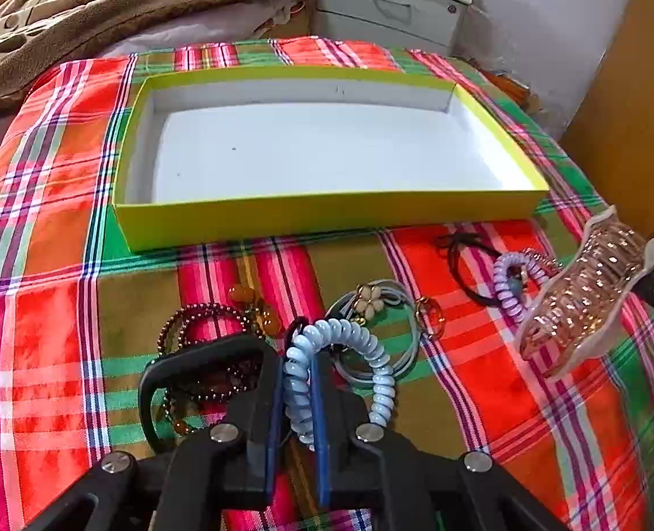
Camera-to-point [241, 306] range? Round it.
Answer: About 16 cm from the camera.
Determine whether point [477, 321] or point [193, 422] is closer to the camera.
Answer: Point [193, 422].
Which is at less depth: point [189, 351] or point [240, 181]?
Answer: That would be point [189, 351].
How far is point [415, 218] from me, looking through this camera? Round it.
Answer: Roughly 21 cm.
